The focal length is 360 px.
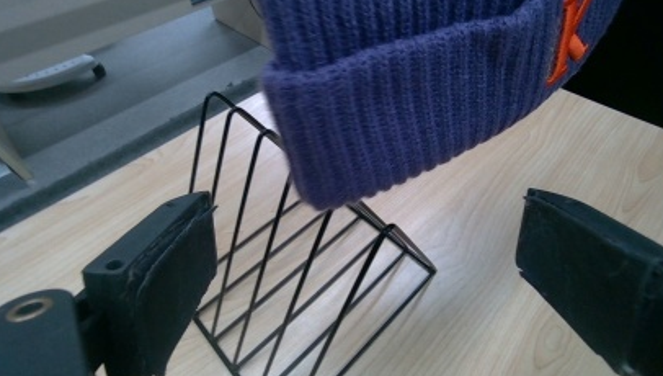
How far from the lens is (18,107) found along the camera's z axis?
1479 millimetres

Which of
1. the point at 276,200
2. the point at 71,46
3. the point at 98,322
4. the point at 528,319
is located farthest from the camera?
the point at 71,46

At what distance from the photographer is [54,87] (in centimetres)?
156.5

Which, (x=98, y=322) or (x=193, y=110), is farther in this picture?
(x=193, y=110)

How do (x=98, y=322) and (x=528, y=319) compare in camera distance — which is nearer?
(x=98, y=322)

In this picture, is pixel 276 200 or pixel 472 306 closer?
pixel 472 306

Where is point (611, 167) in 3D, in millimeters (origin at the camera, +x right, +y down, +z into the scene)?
(334, -24, 422)

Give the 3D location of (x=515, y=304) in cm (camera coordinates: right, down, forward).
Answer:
(16.5, 10.5, 31.9)

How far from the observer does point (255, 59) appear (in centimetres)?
169.6

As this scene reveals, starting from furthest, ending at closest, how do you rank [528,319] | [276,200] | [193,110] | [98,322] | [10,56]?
1. [193,110]
2. [10,56]
3. [276,200]
4. [528,319]
5. [98,322]

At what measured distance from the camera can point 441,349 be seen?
297mm

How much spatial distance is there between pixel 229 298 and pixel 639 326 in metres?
0.315

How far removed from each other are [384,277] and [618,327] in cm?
27.9

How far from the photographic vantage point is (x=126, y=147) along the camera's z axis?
131.6 cm

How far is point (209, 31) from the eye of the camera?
1.876 meters

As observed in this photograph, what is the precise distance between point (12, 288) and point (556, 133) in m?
0.639

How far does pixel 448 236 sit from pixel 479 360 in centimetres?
12.0

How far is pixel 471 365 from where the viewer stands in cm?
28.8

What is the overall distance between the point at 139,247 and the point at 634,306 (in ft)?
0.295

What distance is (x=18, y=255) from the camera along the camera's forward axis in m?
0.361

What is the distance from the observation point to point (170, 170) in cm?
43.4

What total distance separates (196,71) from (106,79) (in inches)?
16.03

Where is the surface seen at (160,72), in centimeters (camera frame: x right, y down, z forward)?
(-79.2, -53.4, 162.7)
